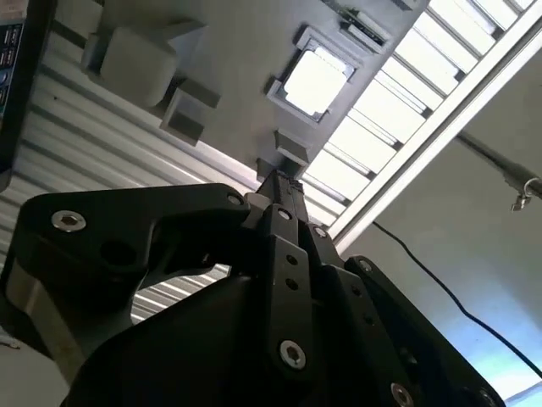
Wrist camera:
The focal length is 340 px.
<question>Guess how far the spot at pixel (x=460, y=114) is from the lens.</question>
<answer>0.315 meters</answer>
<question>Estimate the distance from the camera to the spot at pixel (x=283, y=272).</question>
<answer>0.085 meters</answer>
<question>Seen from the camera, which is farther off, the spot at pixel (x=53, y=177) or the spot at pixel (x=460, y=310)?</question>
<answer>The spot at pixel (x=460, y=310)</answer>
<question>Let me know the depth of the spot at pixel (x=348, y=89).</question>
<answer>0.295 meters</answer>
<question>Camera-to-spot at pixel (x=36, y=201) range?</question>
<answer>0.070 meters</answer>
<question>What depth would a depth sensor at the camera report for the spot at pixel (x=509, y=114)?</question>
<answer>1.164 meters</answer>
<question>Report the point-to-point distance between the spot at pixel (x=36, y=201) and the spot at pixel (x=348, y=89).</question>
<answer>0.273 meters</answer>
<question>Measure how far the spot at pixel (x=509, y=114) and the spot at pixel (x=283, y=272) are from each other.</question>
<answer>1.404 meters</answer>
